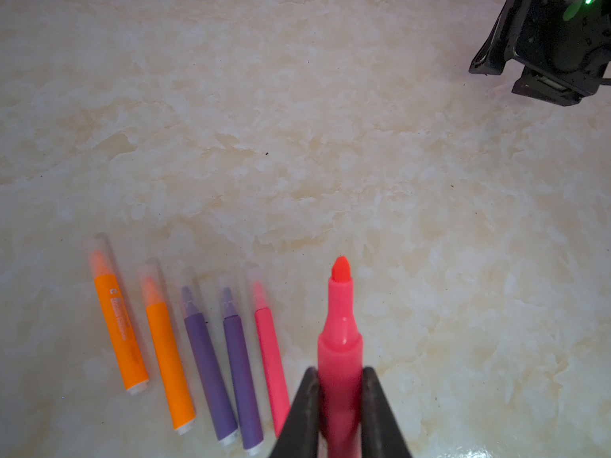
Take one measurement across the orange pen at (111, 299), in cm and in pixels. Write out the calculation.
True size ≈ 13.9 cm
Edges: (93, 237), (139, 391)
Size in pixels = sqrt((139 - 93)^2 + (391 - 237)^2) = 161 px
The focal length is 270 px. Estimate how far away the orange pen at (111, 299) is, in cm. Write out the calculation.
Depth = focal length * true size / size in pixels = 270 * 13.9 / 161 = 23.3 cm
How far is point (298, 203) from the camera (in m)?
0.286
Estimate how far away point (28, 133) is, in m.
0.279
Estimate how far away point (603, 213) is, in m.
0.323
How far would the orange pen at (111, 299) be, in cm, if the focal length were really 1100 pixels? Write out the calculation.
Depth = focal length * true size / size in pixels = 1100 * 13.9 / 161 = 95.0 cm
